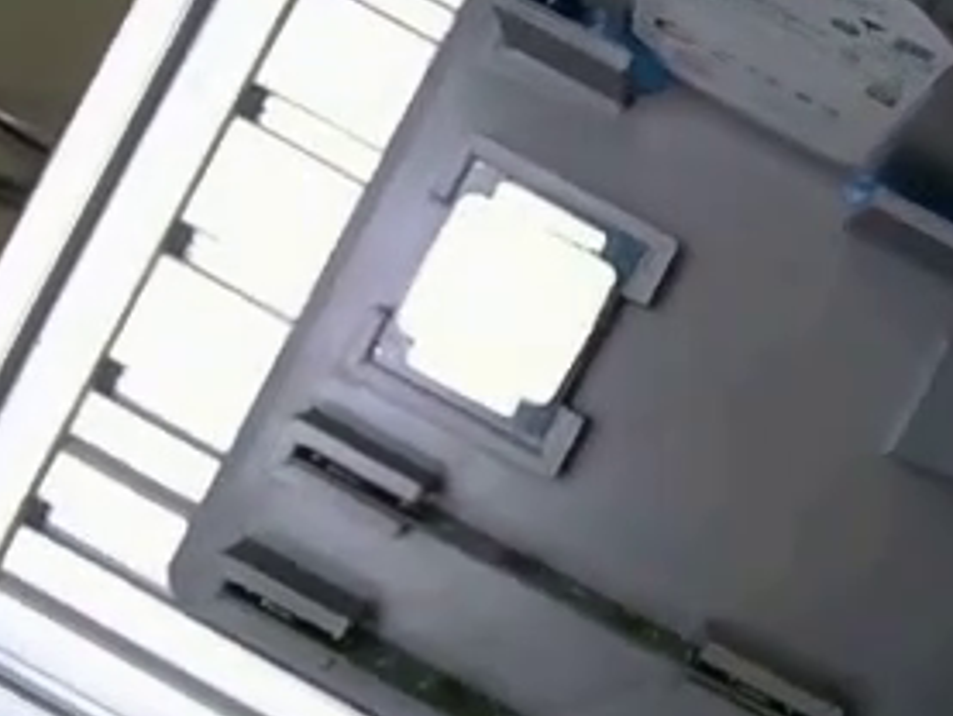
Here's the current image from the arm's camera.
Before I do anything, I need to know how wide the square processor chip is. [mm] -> Measured across, the square processor chip comes to 43 mm.
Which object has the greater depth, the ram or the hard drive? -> Of the ram and the hard drive, the one sitting further away is the ram.
